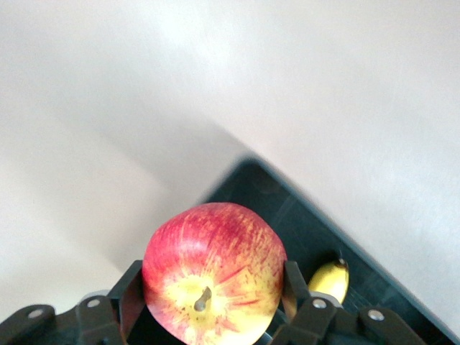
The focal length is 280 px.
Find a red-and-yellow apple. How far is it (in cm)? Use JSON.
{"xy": [212, 273], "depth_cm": 12.2}
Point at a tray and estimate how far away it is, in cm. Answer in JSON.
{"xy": [287, 208], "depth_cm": 33.4}
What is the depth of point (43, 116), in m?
0.383
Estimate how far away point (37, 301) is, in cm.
43.5
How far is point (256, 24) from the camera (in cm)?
31.1
